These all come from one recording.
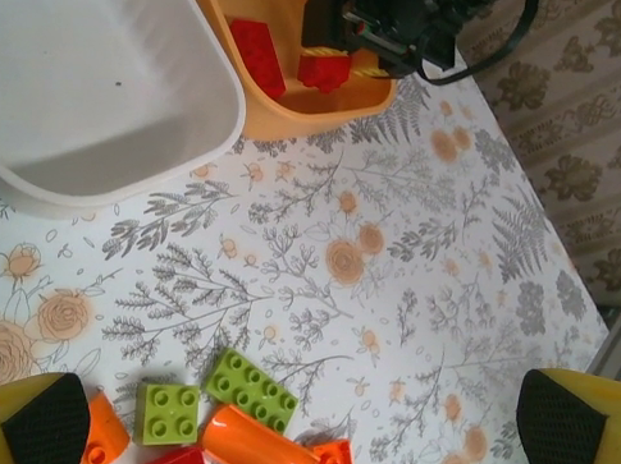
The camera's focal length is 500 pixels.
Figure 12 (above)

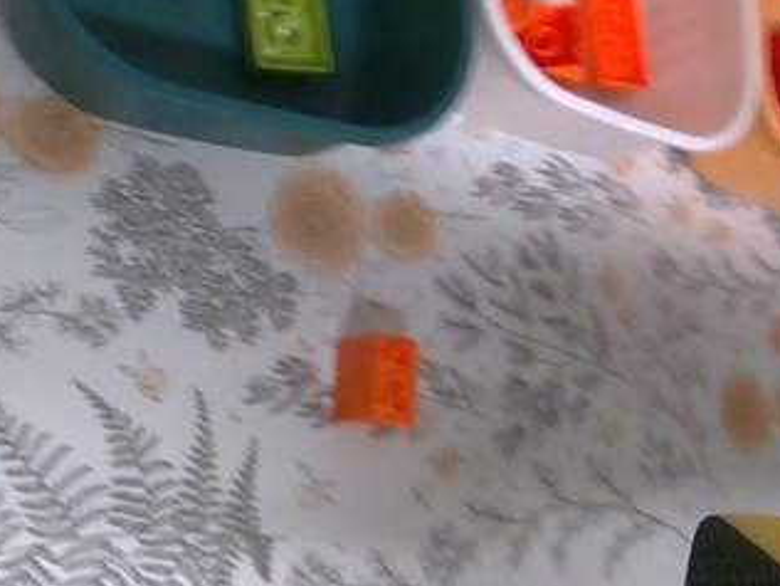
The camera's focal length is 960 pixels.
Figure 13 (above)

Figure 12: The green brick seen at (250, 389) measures 2.7 cm across.
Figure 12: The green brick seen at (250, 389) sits 32.5 cm from the camera.
